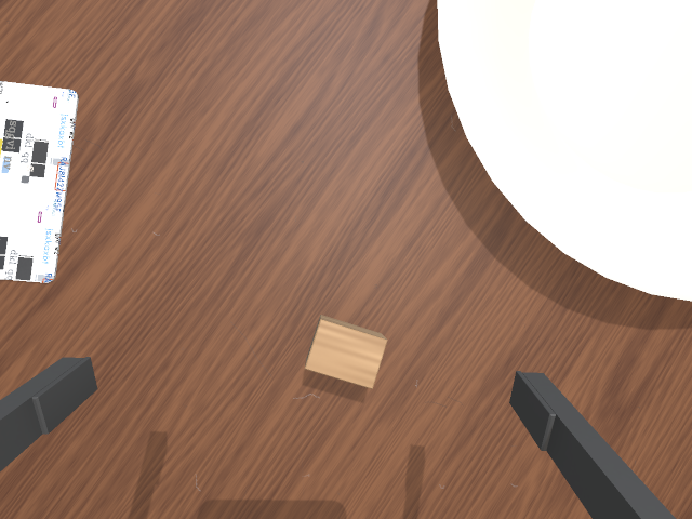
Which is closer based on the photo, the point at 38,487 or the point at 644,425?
the point at 38,487

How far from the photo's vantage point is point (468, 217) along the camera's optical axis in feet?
0.518

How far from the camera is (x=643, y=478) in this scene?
0.522 ft

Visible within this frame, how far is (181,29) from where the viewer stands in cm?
15.1

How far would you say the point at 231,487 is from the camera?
0.474ft

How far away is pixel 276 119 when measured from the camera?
15.3 centimetres

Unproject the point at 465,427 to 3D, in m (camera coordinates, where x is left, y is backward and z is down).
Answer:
(-0.056, -0.154, 0.079)

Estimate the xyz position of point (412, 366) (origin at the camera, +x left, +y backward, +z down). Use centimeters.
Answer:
(-3.1, -15.3, 5.0)

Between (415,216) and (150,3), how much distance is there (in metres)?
0.157

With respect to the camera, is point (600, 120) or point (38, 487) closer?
point (38, 487)

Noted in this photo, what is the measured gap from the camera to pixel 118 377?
14.3 centimetres

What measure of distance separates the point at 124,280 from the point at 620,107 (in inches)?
9.78

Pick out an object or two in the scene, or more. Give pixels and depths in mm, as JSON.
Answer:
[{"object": "plate", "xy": [584, 124], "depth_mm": 160}, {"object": "card", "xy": [34, 177], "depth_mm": 143}, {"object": "block", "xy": [346, 351], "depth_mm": 134}]

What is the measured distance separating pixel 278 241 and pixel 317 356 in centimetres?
5.4

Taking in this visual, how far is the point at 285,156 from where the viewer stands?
0.500ft

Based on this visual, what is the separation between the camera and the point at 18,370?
0.459ft

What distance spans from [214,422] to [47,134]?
0.147 metres
